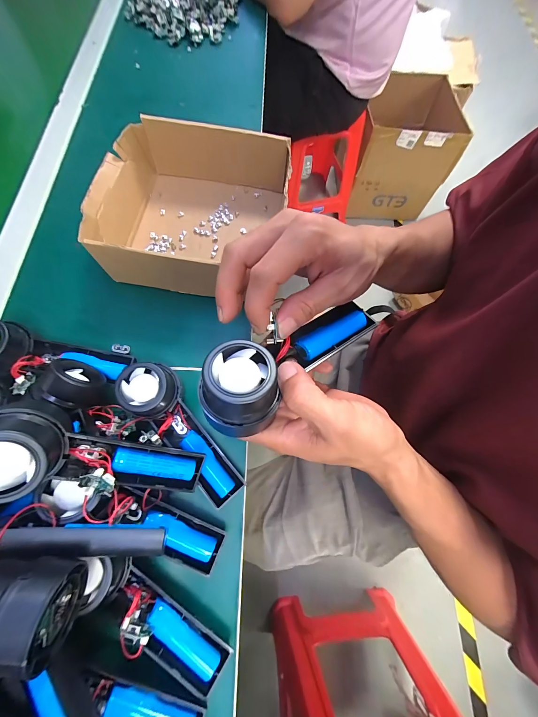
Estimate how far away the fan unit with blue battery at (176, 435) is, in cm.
27.4
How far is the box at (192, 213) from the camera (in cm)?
35.3
